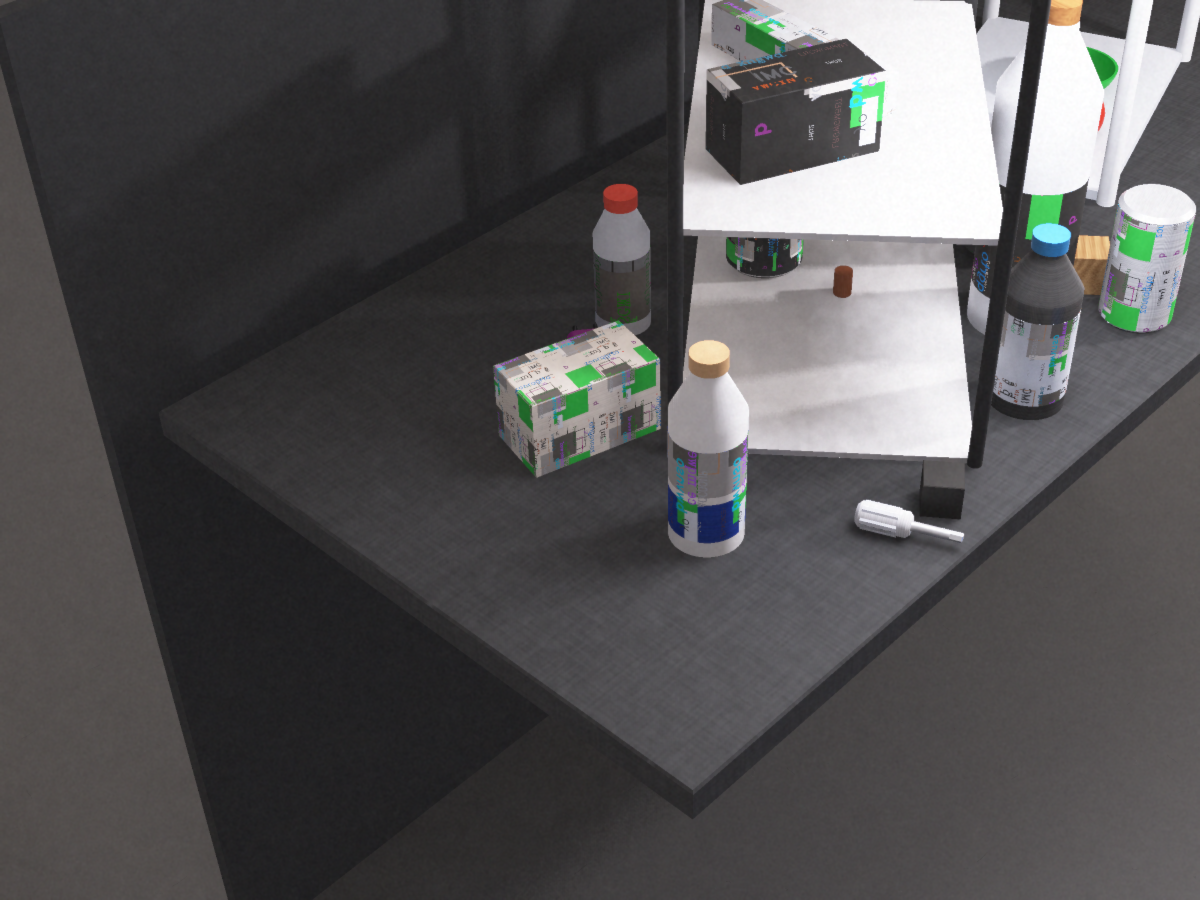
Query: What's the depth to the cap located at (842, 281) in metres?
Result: 1.59
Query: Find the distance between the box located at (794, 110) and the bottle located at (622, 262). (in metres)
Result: 0.25
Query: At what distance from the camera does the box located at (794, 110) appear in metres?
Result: 1.32
